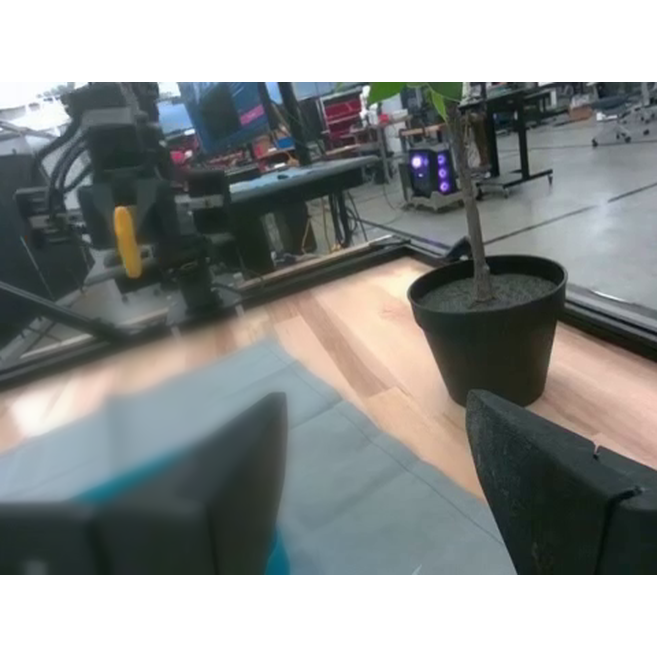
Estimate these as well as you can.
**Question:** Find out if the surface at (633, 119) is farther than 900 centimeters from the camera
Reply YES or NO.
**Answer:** NO.

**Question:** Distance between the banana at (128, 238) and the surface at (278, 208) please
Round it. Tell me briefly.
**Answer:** Best guess: 84 centimeters.

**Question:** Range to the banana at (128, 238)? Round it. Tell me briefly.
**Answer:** The camera is 34 centimeters from the banana at (128, 238).

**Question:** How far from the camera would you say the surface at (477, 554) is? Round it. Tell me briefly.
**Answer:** 25 centimeters.

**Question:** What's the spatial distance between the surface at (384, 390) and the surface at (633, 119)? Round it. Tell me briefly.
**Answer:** About 660 centimeters, straight-line.

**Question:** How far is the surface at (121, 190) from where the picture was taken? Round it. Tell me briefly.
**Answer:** Around 40 centimeters.

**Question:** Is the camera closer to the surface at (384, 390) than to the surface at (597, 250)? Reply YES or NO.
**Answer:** YES.

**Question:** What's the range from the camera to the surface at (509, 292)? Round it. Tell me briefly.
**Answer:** That's 36 centimeters.

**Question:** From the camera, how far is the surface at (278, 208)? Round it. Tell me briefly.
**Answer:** The surface at (278, 208) sits about 115 centimeters away.

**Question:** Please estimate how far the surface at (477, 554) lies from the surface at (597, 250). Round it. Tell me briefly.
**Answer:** About 301 centimeters, straight-line.

